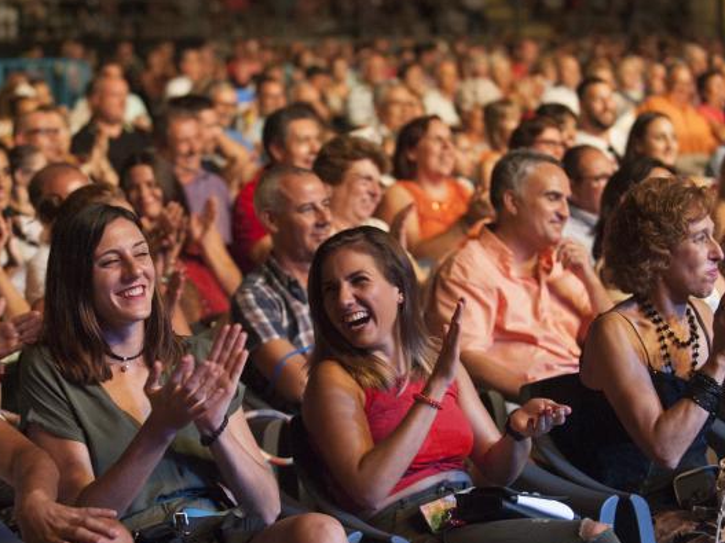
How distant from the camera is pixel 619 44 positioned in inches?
610

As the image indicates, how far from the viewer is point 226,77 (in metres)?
12.1

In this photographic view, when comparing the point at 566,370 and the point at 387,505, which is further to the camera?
the point at 566,370

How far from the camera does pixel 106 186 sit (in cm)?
440

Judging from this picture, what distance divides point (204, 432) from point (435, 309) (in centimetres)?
174

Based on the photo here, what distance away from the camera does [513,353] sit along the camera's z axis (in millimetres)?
4617

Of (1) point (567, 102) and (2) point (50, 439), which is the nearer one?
(2) point (50, 439)

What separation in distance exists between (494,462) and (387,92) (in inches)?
234

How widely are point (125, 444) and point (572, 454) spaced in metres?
1.14

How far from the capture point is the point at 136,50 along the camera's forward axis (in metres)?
16.0

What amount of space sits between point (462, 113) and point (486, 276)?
627 cm

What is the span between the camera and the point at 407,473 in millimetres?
3400

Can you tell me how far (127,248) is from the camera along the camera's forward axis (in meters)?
3.25

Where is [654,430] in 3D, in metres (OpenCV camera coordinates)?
(0.65, 0.35, 3.56)

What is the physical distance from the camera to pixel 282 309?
445 cm

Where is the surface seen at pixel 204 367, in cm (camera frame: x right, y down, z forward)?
(-28, 17, 282)

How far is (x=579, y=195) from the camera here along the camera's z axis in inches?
237

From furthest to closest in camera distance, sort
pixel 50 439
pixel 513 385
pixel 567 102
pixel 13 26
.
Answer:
pixel 13 26 → pixel 567 102 → pixel 513 385 → pixel 50 439

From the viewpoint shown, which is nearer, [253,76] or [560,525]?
[560,525]

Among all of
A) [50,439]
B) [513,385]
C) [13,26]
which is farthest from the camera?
[13,26]

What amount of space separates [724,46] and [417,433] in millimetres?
10988

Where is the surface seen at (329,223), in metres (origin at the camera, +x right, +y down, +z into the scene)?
(-0.10, -0.14, 4.73)

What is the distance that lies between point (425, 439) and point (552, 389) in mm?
614
